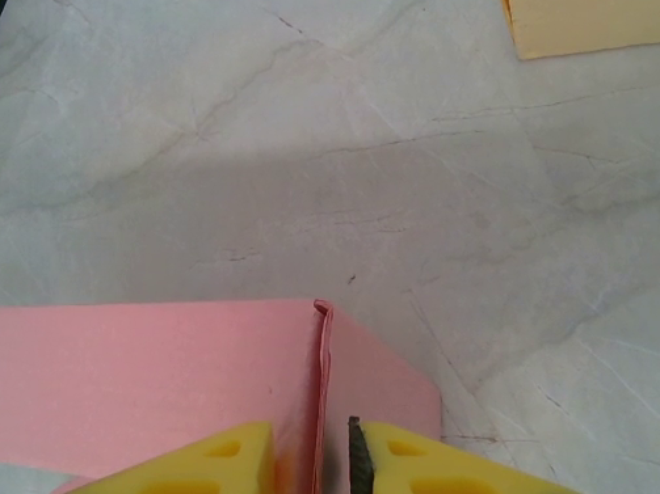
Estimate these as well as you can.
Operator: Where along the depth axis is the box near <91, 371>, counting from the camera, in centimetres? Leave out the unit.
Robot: 11.5
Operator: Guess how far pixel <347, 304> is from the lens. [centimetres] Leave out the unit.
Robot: 20.4
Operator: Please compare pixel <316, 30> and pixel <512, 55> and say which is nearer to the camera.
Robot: pixel <512, 55>
